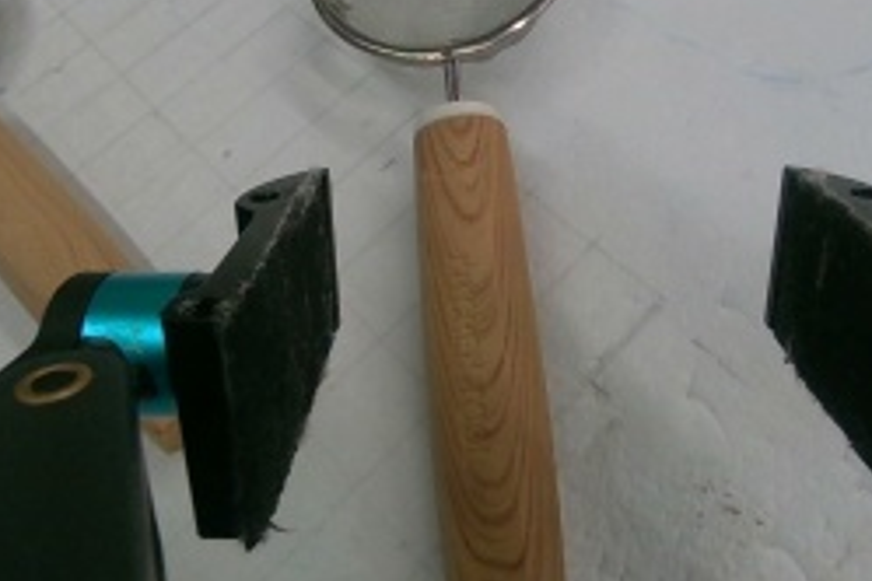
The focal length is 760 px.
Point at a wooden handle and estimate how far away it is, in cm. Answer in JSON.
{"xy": [495, 432], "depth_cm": 13.4}
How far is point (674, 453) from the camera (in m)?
0.145
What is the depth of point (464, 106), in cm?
16.4
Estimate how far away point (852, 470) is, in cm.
14.0
